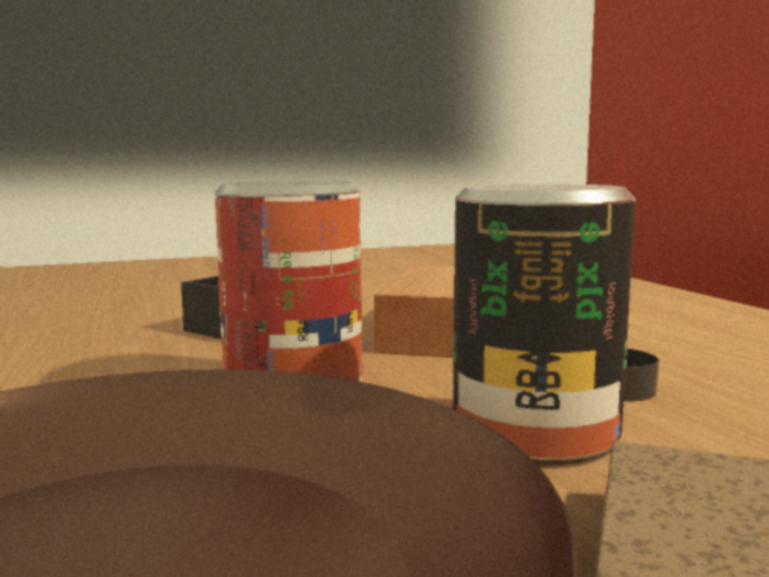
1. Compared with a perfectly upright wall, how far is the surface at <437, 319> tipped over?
0°
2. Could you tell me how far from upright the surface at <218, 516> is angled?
90°
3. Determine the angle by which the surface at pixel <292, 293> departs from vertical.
0°
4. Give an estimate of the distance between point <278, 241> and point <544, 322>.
0.132 m
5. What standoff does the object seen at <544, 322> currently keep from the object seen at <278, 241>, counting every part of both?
0.061 m
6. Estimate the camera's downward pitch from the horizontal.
11°
